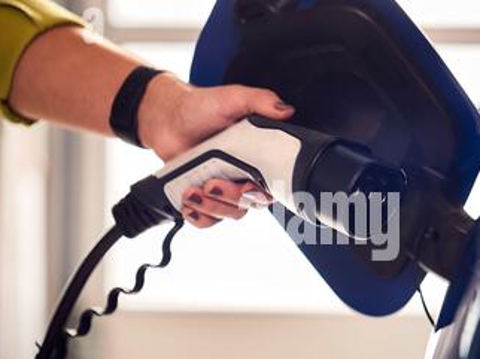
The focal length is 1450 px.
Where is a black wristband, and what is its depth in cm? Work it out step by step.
Pixel: (130, 105)
Endpoints: (121, 137), (142, 66)
Size in pixels = sqrt((142 - 121)^2 + (137 - 66)^2) = 74 px
Real size ≈ 6.1 cm
Distance from the camera = focal length * real size / size in pixels = 1450 * 6.1 / 74 = 119.5 cm
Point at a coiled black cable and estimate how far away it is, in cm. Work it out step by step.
Pixel: (125, 291)
Endpoints: (70, 337), (182, 225)
Size in pixels = sqrt((182 - 70)^2 + (337 - 225)^2) = 158 px
Real size ≈ 13.1 cm
Distance from the camera = focal length * real size / size in pixels = 1450 * 13.1 / 158 = 120.2 cm
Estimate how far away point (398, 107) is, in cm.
97.7
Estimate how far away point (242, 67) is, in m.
1.084
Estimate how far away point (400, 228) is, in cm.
93.9
